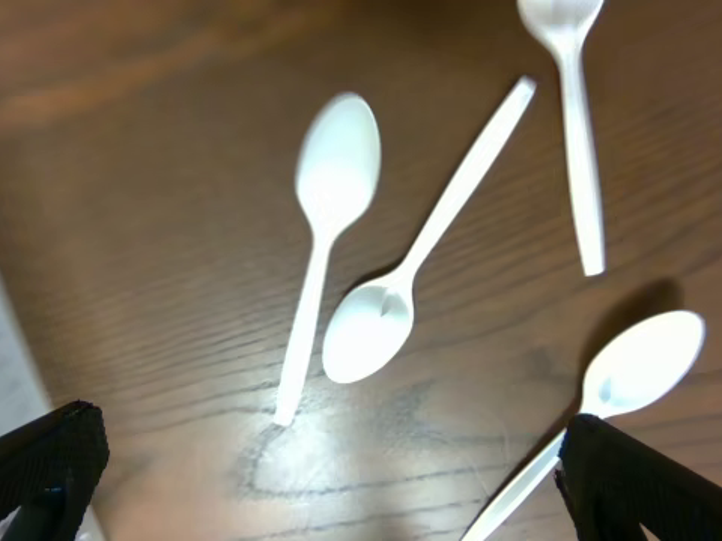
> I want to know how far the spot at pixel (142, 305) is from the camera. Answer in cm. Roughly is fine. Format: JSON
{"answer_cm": 25}
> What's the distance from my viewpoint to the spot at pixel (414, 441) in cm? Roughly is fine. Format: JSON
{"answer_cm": 26}
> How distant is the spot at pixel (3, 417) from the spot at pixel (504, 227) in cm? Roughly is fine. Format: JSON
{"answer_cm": 26}
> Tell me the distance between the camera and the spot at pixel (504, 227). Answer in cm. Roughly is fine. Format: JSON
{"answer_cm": 24}
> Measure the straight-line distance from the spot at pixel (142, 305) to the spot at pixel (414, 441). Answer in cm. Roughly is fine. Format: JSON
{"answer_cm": 16}
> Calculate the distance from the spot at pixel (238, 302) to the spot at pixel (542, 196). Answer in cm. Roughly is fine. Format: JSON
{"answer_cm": 16}
